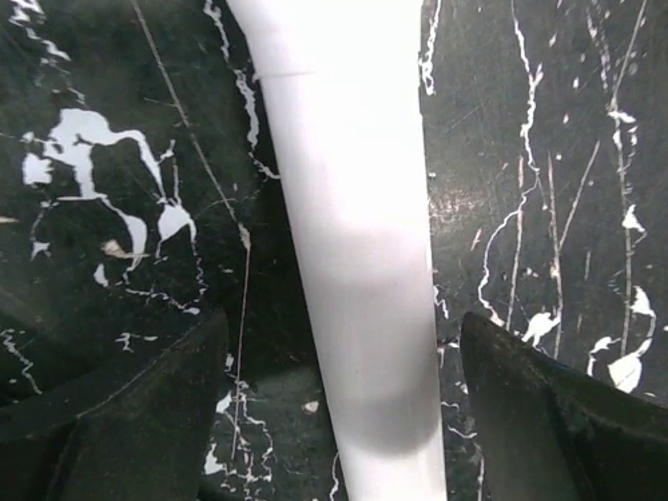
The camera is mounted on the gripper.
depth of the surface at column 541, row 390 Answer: 8.7 cm
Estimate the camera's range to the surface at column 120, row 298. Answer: 14.5 cm
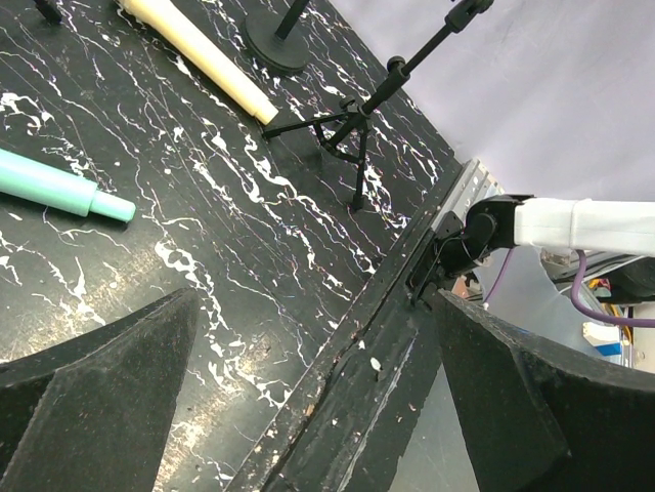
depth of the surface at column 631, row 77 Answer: 60.6 cm
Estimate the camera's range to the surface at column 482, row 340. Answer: 10.6 cm
